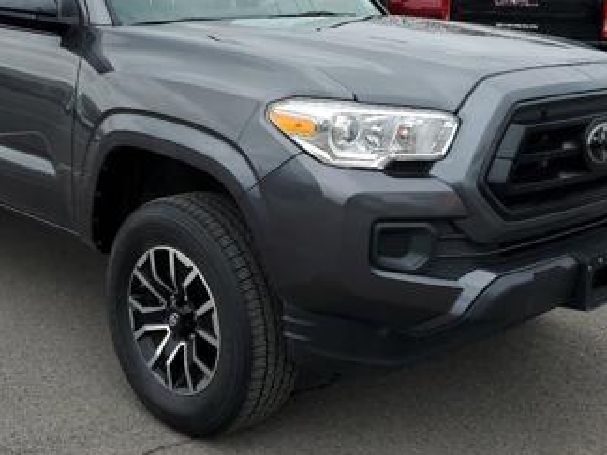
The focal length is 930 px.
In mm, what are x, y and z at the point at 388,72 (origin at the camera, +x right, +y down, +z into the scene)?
(260, -477, 2840)

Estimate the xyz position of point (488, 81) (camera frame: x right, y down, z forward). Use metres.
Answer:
(0.56, -0.44, 2.83)

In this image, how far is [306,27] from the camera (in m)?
3.57

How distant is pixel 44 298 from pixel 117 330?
48.6 inches

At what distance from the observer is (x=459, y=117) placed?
273cm

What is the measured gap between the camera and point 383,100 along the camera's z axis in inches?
107

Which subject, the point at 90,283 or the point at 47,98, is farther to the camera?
the point at 90,283

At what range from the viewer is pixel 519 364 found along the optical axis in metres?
3.90

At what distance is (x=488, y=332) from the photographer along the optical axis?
285cm

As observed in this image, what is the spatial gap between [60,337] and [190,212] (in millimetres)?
1363

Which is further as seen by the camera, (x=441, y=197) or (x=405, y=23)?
(x=405, y=23)

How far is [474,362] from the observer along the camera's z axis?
154 inches

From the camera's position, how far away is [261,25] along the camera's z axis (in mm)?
3545

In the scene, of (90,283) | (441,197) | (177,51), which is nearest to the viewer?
(441,197)

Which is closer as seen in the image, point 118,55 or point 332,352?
point 332,352

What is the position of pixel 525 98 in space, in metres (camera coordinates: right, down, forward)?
(0.67, -0.39, 2.83)

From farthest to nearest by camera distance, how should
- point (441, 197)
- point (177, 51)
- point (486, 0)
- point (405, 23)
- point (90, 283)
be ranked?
1. point (486, 0)
2. point (90, 283)
3. point (405, 23)
4. point (177, 51)
5. point (441, 197)

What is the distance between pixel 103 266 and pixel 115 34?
76.1 inches

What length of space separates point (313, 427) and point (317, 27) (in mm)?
1512

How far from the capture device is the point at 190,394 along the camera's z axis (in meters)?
3.16

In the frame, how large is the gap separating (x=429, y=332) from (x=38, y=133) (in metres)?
1.86

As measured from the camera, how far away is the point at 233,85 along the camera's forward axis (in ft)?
9.56

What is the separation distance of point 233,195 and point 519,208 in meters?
0.87
